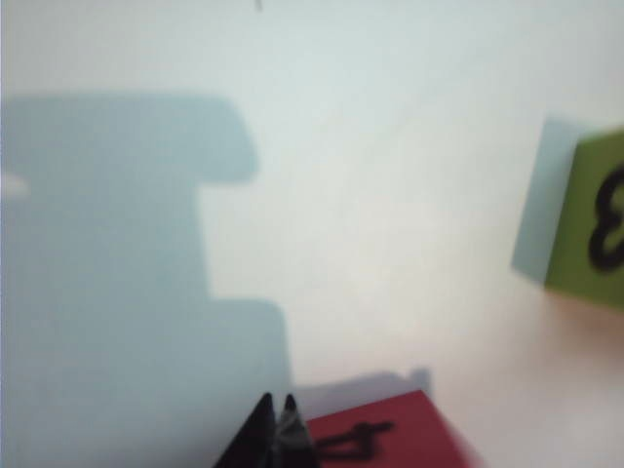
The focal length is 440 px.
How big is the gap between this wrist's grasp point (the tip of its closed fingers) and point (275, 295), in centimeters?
6.0

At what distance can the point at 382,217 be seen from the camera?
152 mm

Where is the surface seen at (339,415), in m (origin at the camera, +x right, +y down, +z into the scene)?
(0.007, 0.061, 0.151)

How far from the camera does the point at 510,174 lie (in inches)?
6.01

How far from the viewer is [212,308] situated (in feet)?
0.497

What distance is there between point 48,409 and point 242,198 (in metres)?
0.098

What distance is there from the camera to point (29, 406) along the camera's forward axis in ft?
0.495

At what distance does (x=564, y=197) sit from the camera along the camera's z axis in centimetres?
15.4

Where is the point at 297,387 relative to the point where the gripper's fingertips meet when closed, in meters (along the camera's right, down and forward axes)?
(0.001, 0.015, 0.059)

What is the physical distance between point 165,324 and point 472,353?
0.106 m

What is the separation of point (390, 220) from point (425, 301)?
0.101 ft

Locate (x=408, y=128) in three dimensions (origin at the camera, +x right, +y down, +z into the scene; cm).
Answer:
(3.0, -3.6, 15.0)

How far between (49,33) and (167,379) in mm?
121

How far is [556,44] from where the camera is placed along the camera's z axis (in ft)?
0.492

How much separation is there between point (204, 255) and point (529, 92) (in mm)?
124

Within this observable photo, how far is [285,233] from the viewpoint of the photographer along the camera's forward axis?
0.495 ft

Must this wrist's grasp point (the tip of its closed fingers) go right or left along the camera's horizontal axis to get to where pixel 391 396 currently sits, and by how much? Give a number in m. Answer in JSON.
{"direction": "right", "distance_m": 0.034}

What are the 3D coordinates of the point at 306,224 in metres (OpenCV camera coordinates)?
(-0.005, -0.004, 0.151)

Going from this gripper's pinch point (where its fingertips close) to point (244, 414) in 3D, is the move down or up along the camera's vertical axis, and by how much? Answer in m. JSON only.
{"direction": "down", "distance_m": 0.024}

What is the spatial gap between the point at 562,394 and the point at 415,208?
84mm

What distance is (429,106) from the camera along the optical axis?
0.150 meters

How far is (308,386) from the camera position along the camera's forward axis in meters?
0.154
